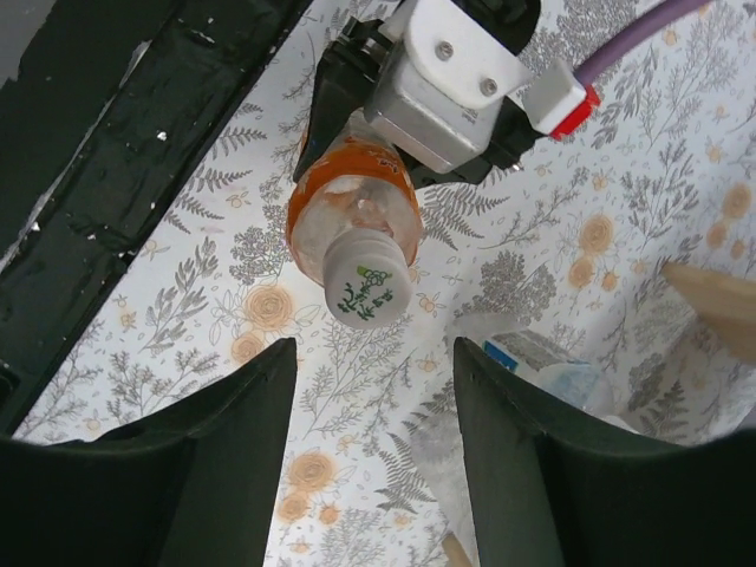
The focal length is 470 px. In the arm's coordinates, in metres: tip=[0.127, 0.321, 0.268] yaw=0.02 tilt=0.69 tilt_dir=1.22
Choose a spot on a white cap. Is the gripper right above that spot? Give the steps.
White cap: pixel (366, 272)
Going straight down, the gripper lands at: (360, 331)
Gap right in the picture: about 0.000 m
Gap up in the picture: about 0.023 m
Picture right, in the arm's axes = (cos(yaw), sin(yaw)) = (cos(0.02), sin(0.02)) = (1.000, 0.020)
Picture up, in the arm's axes = (-sin(yaw), cos(yaw)) = (-0.020, 1.000)
Move = gap right * picture right + gap up * picture up = 0.000 * (1.000, 0.020) + 0.023 * (-0.020, 1.000) = (0.000, 0.023) m
Target = tip + move = (0.127, 0.321) + (0.000, 0.023) = (0.127, 0.344) m
Length of the move = sqrt(0.000^2 + 0.023^2) = 0.023 m
Lined up (within 0.02 m)? 0.023 >= 0.02, so no
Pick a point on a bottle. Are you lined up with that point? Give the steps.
Bottle: pixel (352, 223)
Going straight down, the gripper lands at: (360, 331)
Gap right in the picture: about 0.002 m
Gap up in the picture: about 0.036 m
Picture right, in the arm's axes = (cos(yaw), sin(yaw)) = (cos(0.02), sin(0.02)) = (1.000, 0.020)
Picture up, in the arm's axes = (-sin(yaw), cos(yaw)) = (-0.020, 1.000)
Move = gap right * picture right + gap up * picture up = 0.002 * (1.000, 0.020) + 0.036 * (-0.020, 1.000) = (0.001, 0.036) m
Target = tip + move = (0.127, 0.321) + (0.001, 0.036) = (0.128, 0.357) m
Length of the move = sqrt(0.001^2 + 0.036^2) = 0.036 m
Lined up (within 0.02 m)? 0.036 >= 0.02, so no
